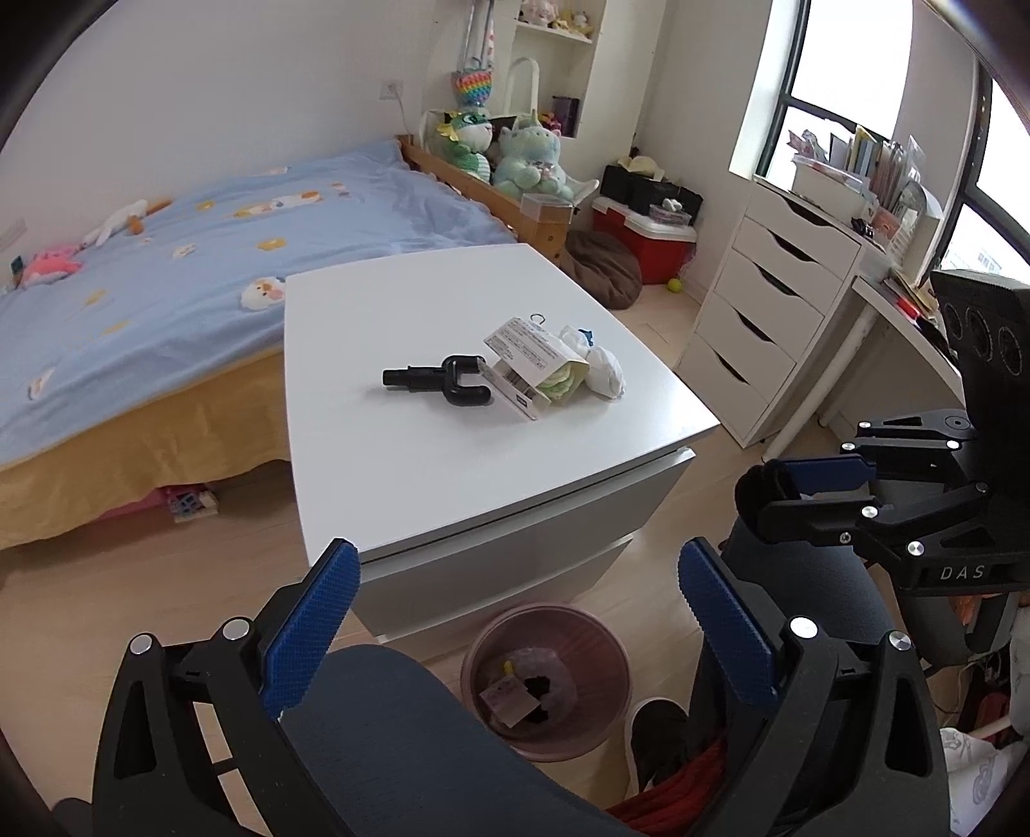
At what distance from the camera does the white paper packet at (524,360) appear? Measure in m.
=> approx. 0.284 m
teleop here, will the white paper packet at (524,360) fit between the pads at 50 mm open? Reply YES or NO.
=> NO
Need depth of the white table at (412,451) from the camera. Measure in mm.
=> approx. 265 mm
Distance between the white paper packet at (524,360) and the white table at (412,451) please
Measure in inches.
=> approx. 4.0 in
